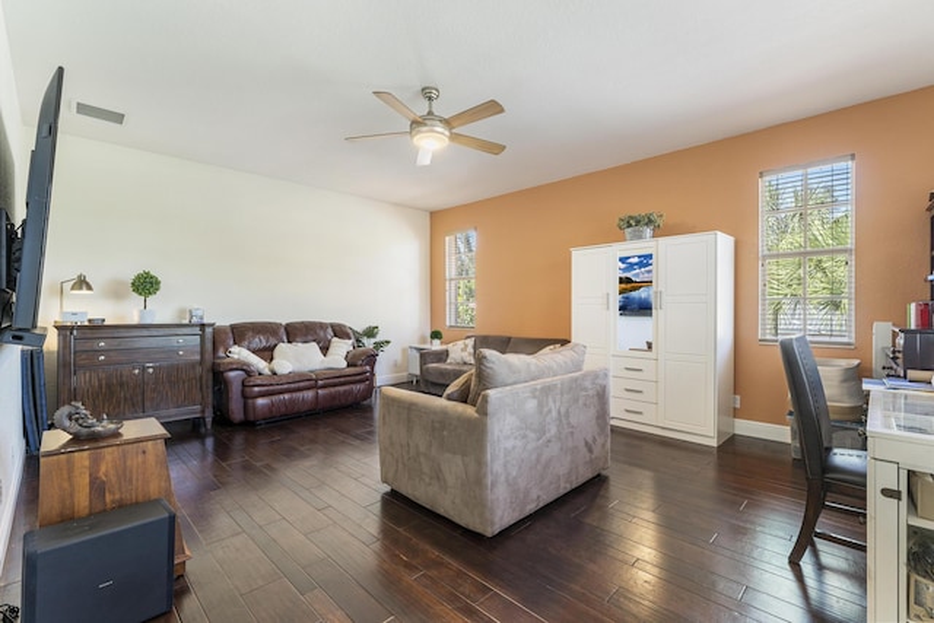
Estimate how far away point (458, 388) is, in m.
2.492
